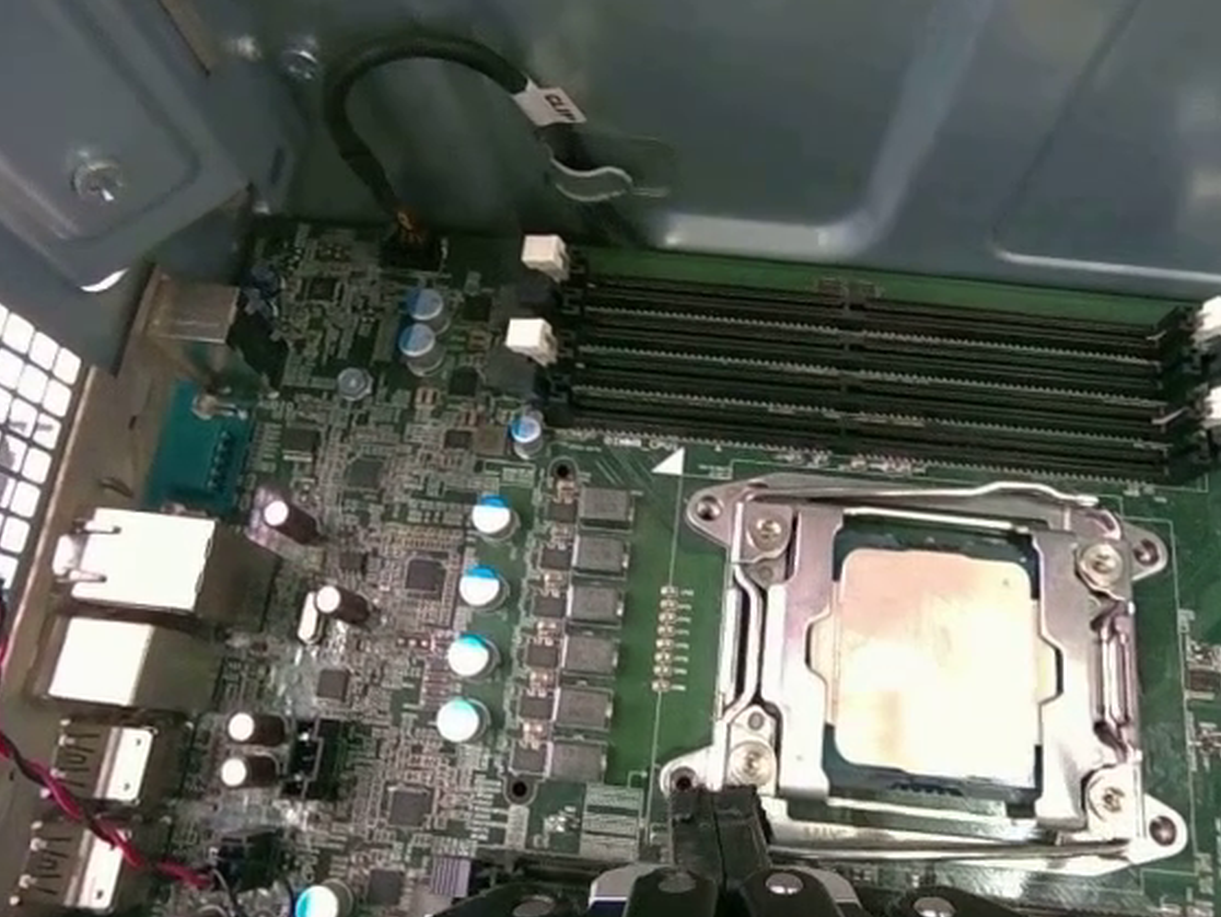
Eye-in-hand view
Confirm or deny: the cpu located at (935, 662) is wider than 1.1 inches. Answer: Yes.
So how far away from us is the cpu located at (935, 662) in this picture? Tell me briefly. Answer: Roughly 6.7 inches.
